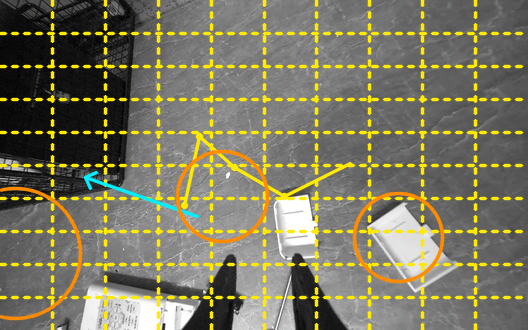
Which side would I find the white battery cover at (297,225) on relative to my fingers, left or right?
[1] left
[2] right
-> 2
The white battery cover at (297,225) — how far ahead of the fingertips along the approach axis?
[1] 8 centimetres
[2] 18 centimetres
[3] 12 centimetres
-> 1
